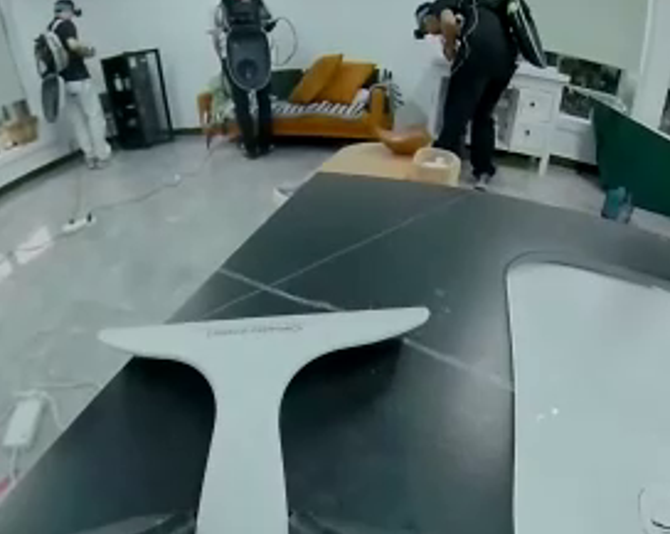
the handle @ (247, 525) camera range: 0.09m
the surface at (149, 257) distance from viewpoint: 1.74m
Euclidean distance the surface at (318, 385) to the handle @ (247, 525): 0.07m
